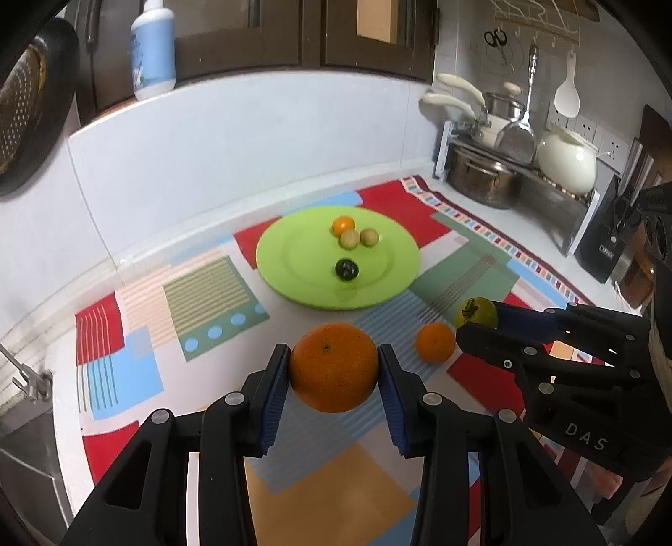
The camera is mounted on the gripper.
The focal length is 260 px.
Q: If a person described the orange at pixel (334, 360) as being to the left of the green fruit at pixel (477, 310) here, did they make an error?
A: no
Q: If the gripper always grabs whichever remaining object is closest to the camera, would it grab the orange at pixel (334, 360) later than the green fruit at pixel (477, 310)?
A: no
Q: Which sideways nudge to the orange at pixel (334, 360) is the risky one with the green fruit at pixel (477, 310) nearby, left or right from the camera's view?
A: right
